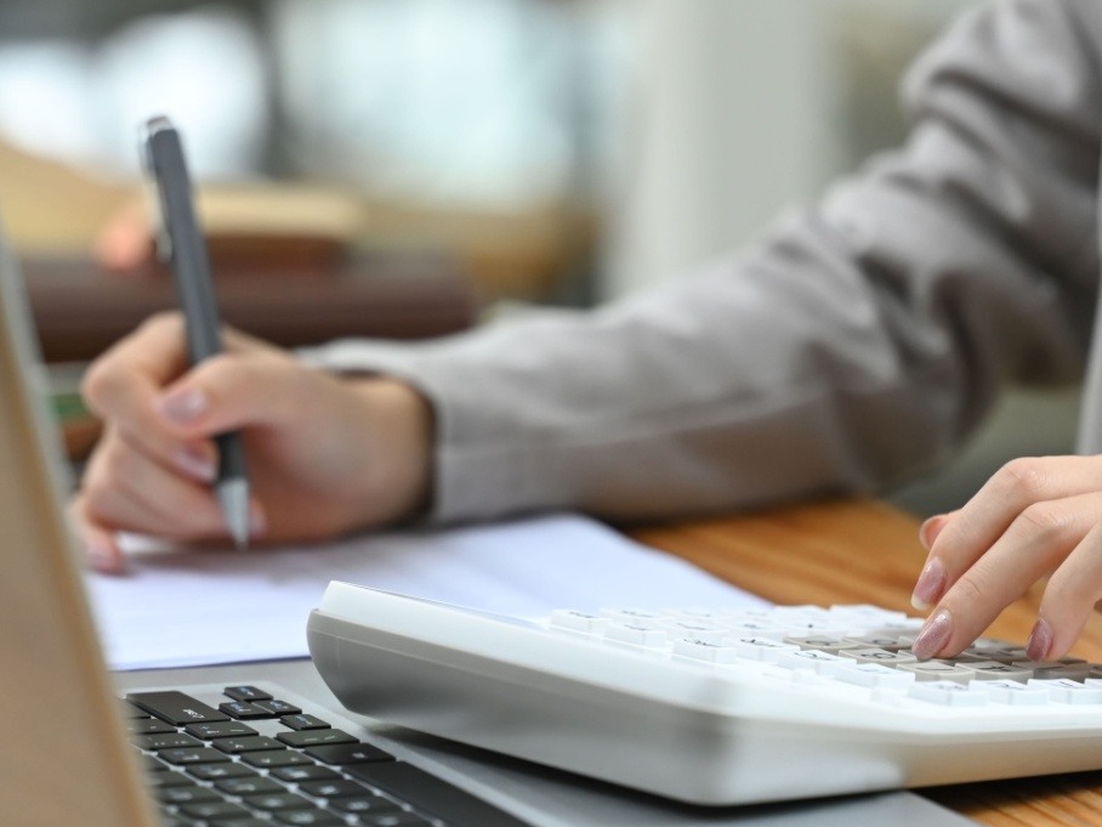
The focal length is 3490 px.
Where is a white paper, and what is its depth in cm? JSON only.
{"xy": [398, 564], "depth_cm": 95.5}
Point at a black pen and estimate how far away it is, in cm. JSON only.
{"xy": [194, 305], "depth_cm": 96.7}
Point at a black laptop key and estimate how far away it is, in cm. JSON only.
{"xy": [441, 799], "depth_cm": 66.6}
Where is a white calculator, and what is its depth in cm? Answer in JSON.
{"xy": [750, 701], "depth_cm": 66.1}
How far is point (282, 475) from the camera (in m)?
0.978
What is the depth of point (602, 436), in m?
1.025
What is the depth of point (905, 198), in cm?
112.2
